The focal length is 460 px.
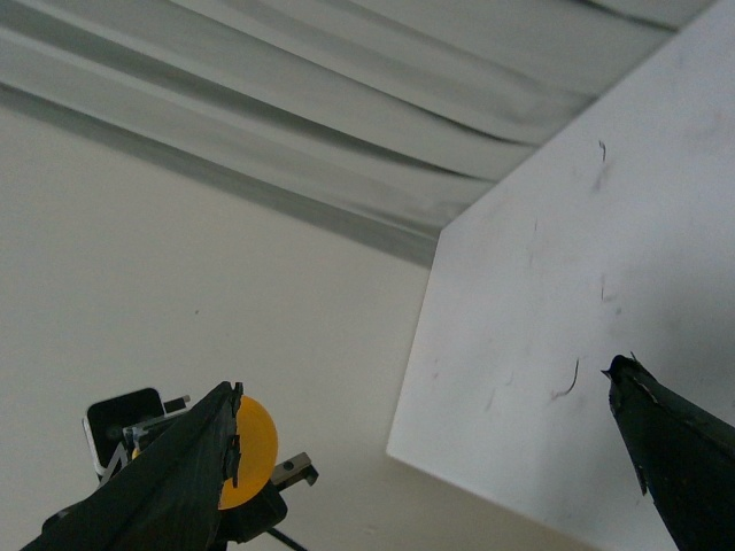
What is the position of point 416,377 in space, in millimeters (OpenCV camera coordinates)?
(91, 181, 861)

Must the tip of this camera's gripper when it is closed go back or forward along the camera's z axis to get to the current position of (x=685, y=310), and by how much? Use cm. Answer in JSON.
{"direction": "forward", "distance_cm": 24.6}

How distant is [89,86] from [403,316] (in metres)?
0.68

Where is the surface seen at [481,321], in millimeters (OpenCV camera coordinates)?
(169, 61, 682)

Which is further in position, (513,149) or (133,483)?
(513,149)

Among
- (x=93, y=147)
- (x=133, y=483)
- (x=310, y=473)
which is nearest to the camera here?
(x=133, y=483)

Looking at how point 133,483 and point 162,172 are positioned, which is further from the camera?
point 162,172

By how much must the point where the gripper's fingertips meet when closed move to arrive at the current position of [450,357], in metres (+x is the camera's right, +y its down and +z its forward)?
(0.127, 0.102, 0.645)

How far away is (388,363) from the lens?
3.084 feet

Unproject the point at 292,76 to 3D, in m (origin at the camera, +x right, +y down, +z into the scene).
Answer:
(-0.096, -0.260, 0.578)

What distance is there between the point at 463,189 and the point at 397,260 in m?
0.23

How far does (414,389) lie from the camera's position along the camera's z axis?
854 millimetres

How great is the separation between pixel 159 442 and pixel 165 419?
151mm

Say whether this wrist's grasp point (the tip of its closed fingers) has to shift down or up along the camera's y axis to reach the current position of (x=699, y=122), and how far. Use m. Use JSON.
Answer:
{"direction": "up", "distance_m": 0.161}

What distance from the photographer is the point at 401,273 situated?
0.98 meters

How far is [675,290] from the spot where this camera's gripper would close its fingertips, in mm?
352

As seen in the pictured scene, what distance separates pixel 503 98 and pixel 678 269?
0.32 meters

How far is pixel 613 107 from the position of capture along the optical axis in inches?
20.56

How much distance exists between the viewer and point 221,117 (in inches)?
27.22

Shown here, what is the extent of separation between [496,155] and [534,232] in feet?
0.51

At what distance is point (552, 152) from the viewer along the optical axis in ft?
2.05

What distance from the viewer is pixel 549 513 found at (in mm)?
413

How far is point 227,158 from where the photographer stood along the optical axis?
33.36 inches

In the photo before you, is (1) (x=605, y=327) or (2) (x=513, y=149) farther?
(2) (x=513, y=149)

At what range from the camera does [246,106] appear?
0.65m

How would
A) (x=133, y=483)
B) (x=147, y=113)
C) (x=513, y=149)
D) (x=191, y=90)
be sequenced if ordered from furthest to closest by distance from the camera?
1. (x=147, y=113)
2. (x=513, y=149)
3. (x=191, y=90)
4. (x=133, y=483)

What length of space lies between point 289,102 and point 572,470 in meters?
0.55
